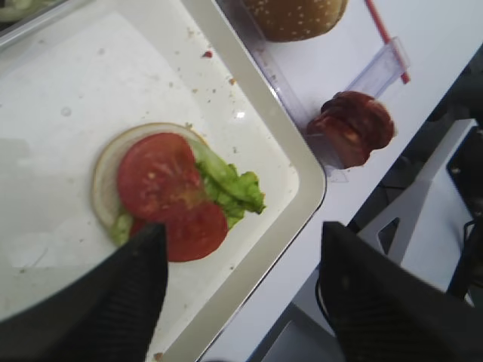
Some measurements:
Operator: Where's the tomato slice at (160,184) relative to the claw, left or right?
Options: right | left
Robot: left
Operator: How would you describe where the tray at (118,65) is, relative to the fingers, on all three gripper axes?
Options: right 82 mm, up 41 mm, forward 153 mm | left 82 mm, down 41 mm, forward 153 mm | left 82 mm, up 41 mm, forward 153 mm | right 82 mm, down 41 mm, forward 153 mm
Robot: left 82 mm, up 41 mm, forward 153 mm
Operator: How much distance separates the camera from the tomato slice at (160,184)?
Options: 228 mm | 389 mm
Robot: 228 mm
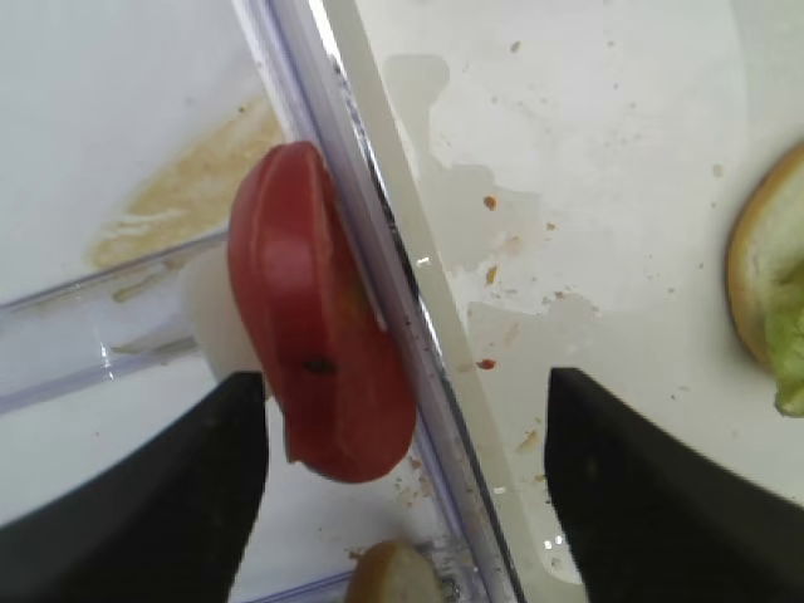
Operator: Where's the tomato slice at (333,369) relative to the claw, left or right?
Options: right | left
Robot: left
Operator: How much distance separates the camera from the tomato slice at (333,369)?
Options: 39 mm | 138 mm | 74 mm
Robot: 138 mm
